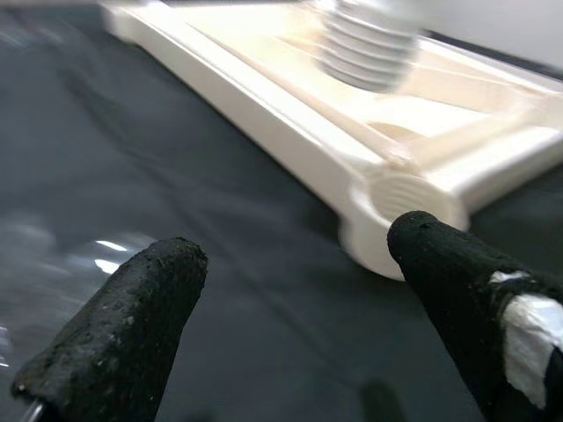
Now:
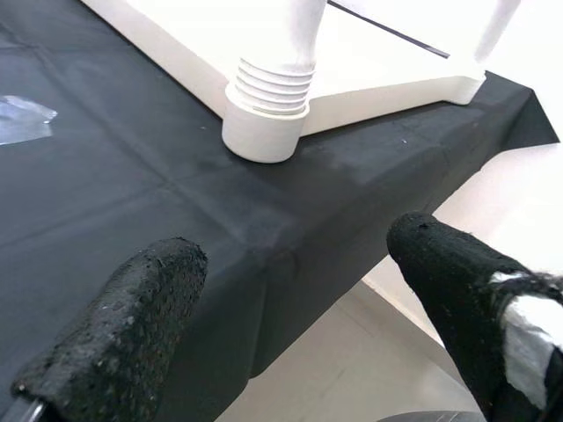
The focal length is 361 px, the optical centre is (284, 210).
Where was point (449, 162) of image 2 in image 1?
out of view
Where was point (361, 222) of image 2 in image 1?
hidden
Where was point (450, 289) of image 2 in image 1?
on the gripper
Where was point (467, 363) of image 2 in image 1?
on the gripper
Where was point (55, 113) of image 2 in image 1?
hidden
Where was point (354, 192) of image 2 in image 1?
hidden
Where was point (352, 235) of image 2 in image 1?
hidden
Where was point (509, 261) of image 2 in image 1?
on the gripper
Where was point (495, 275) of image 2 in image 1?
on the gripper
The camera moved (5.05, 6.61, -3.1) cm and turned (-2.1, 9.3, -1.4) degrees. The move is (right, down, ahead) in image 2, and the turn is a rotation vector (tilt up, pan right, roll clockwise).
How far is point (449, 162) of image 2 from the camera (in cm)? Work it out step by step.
In image 1: out of view, so can't triangulate
Depth ≈ 37.7 cm
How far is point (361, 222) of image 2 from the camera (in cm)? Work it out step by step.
In image 1: hidden, so can't triangulate
Depth ≈ 25.3 cm
